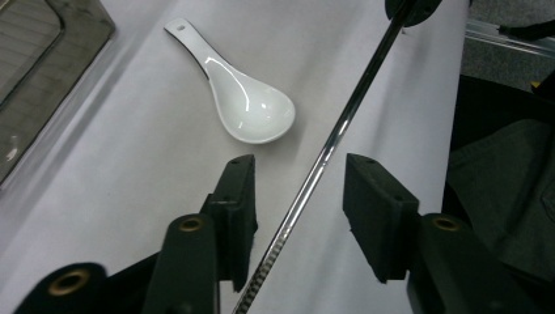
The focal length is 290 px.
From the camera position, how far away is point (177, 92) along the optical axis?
0.643ft

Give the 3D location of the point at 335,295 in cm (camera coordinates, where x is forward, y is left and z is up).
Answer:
(15.2, -3.1, -7.4)

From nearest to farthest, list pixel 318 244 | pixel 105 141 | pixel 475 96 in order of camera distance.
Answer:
pixel 318 244 → pixel 105 141 → pixel 475 96

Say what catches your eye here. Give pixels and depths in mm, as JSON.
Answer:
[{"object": "white ceramic spoon", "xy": [253, 109], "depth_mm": 178}]

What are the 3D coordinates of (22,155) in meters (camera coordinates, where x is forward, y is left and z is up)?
(0.175, 0.158, 0.001)

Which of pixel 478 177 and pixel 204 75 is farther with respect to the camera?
pixel 478 177

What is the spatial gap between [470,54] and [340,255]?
1.197 meters

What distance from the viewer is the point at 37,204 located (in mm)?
167

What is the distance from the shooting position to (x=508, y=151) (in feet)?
0.782

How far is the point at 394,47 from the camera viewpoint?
211 millimetres

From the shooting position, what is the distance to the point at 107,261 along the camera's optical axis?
15.7cm

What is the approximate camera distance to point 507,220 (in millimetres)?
219

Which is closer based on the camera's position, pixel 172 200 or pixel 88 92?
pixel 172 200

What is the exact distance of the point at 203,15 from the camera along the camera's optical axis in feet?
0.725

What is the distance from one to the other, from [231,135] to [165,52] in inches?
3.32

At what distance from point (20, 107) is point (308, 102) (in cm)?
17.3

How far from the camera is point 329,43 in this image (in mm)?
212

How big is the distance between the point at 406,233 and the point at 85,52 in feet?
0.732
